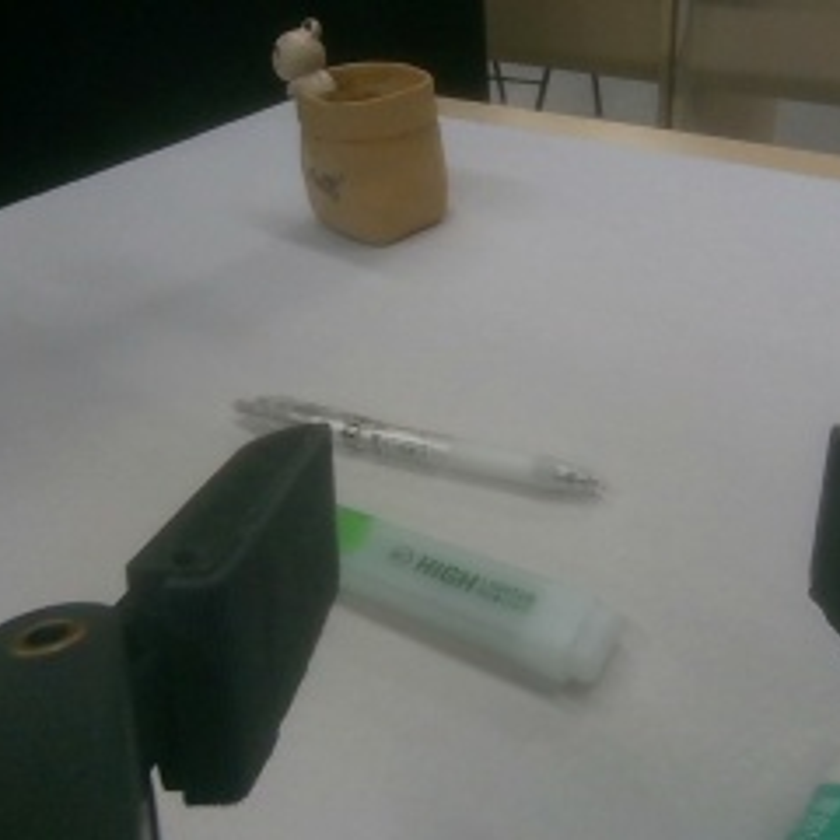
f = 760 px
1. Tell me how wide the tan pen holder is.
(A) 7.4 centimeters
(B) 15.1 centimeters
(C) 30.8 centimeters
(A)
2. Camera distance of the tan pen holder?
(A) 37.4 centimeters
(B) 13.9 centimeters
(C) 22.8 centimeters
(D) 8.4 centimeters
(A)
3. What's the depth to the highlighter seen at (505, 610)?
(A) 20.2 centimeters
(B) 9.3 centimeters
(C) 4.3 centimeters
(D) 2.0 centimeters
(A)
